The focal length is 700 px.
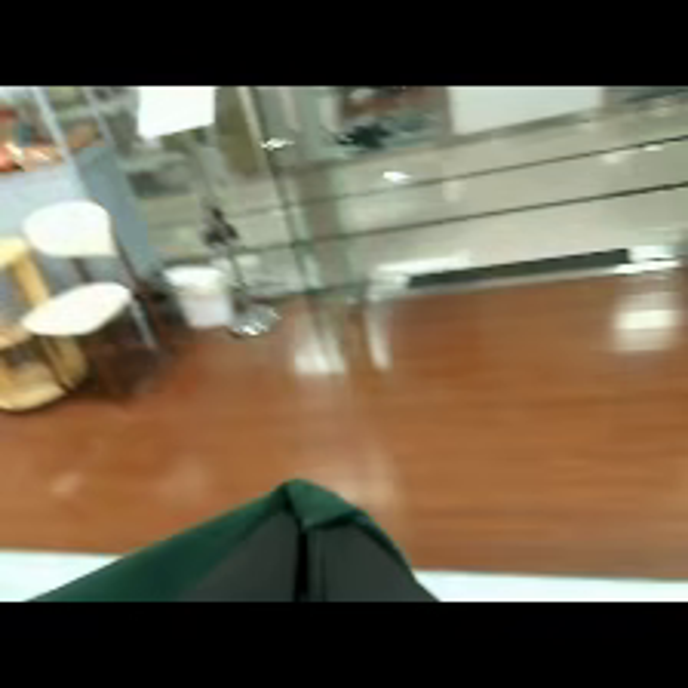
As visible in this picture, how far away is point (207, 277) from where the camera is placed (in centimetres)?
409.4

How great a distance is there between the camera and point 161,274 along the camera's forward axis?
417.7 cm

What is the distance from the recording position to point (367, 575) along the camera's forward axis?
0.461ft

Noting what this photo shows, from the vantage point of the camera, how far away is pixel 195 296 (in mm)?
4105
